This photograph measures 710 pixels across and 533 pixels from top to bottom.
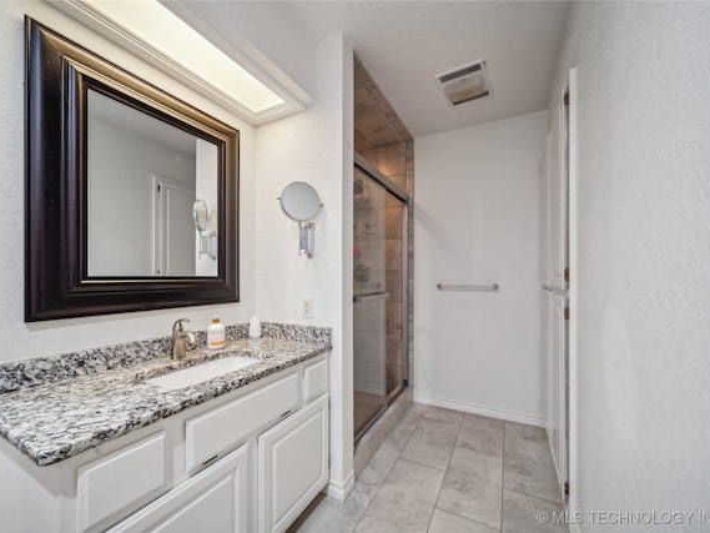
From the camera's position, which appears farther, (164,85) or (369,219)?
(369,219)

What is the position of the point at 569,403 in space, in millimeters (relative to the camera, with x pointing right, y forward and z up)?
(990, 1270, -631)

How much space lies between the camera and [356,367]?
75.7 inches

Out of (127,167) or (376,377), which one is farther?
(376,377)

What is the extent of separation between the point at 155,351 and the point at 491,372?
7.89 feet

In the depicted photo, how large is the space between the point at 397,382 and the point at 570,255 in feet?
6.08

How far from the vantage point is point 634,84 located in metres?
0.68

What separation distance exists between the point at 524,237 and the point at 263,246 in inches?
79.8

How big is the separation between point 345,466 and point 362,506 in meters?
0.20

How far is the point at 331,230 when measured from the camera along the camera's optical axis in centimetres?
155

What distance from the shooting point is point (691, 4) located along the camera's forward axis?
0.47 metres

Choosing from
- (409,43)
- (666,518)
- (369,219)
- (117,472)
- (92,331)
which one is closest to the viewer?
(666,518)

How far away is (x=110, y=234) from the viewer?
1.18 metres

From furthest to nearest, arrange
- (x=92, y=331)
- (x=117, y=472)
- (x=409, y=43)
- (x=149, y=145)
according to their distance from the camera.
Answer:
(x=409, y=43) > (x=149, y=145) > (x=92, y=331) > (x=117, y=472)

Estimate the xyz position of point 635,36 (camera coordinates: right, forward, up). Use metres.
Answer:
(0.69, 0.67, 0.56)

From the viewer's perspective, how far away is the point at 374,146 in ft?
9.32

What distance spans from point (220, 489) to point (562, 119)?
218cm

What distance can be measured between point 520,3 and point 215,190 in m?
1.81

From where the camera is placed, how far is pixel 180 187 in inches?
57.3

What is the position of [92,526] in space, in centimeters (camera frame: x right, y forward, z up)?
(-62, 70, -62)

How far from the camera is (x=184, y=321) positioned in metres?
1.36

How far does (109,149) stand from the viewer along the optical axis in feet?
3.87

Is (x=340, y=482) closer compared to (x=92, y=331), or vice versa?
(x=92, y=331)
